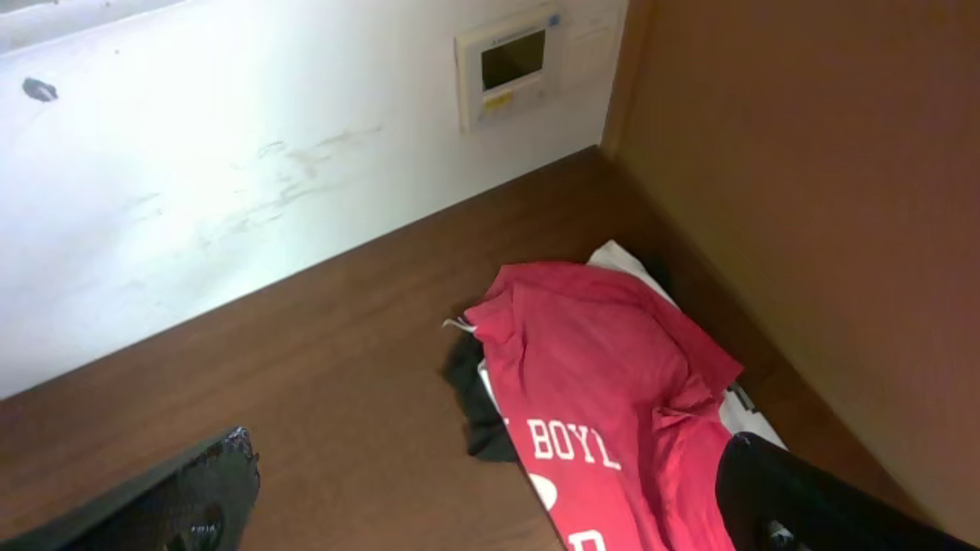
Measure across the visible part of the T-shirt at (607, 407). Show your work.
True size: about 23.7 cm
Edge pixels: (499, 407), (717, 407)
Apparent size = 717 - 499 = 218 px
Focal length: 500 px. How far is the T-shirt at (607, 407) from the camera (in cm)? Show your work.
Distance from the camera = focal length * true size / apparent size = 500 * 23.7 / 218 = 54.4 cm
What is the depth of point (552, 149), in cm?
74.6
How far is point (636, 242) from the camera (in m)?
0.697
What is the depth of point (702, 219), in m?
0.664
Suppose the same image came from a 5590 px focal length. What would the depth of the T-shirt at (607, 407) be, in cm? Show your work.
Distance from the camera = focal length * true size / apparent size = 5590 * 23.7 / 218 = 607.7 cm
